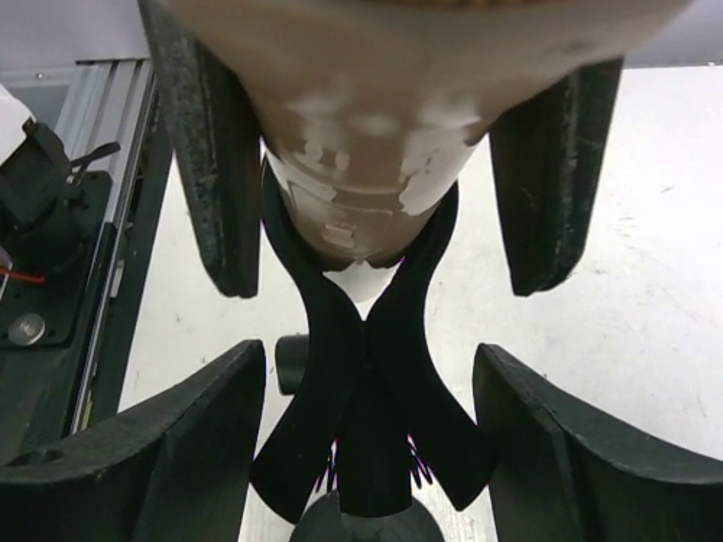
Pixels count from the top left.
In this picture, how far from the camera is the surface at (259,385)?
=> around 0.147 metres
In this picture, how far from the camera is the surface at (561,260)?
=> around 0.071 metres
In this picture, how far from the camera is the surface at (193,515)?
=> around 0.093 metres
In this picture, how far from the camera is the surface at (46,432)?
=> around 0.450 metres
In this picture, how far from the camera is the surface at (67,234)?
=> around 0.511 metres
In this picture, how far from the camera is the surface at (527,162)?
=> around 0.071 metres
